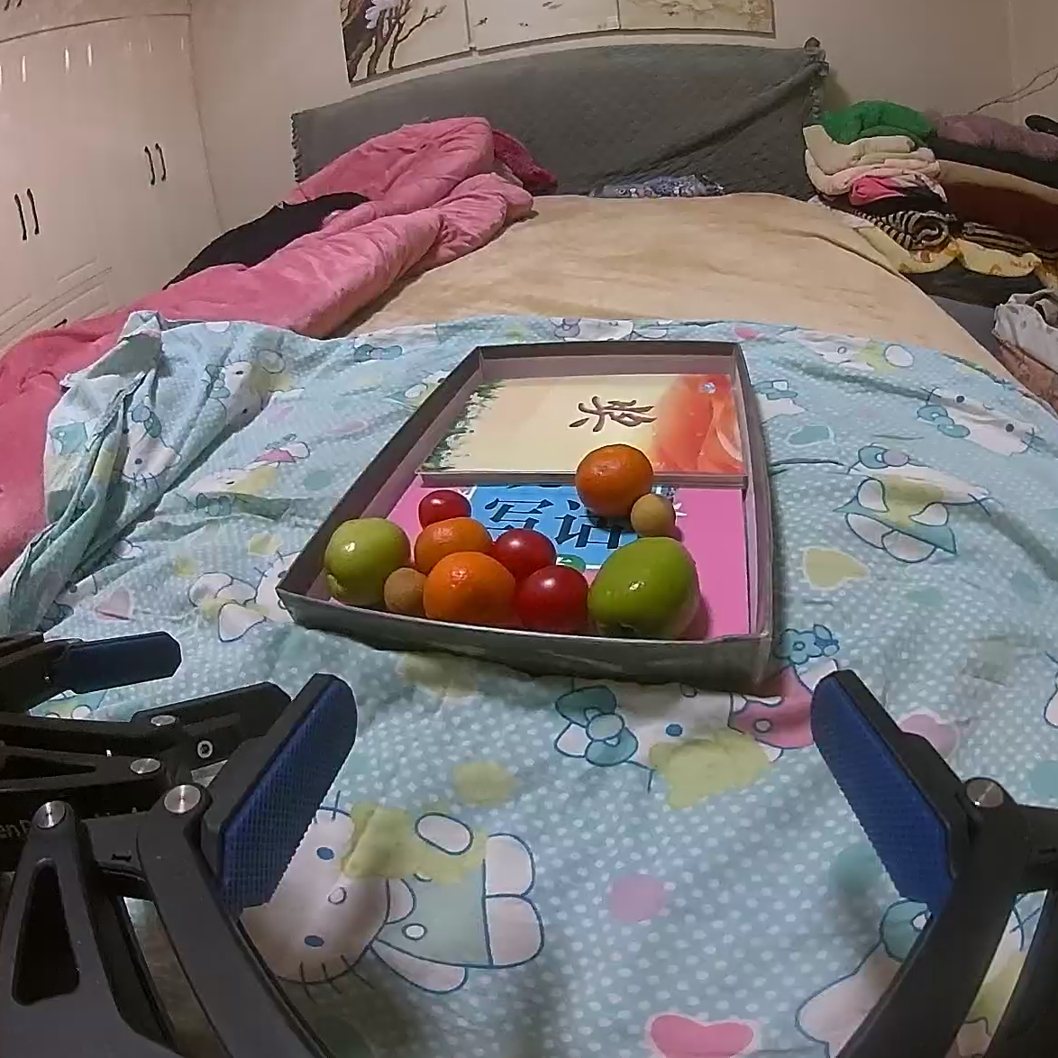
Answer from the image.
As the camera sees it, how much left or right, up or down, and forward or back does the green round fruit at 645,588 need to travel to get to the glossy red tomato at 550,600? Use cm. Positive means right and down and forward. [-3.8, 0.7, 1.5]
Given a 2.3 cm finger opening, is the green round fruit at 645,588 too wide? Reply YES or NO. YES
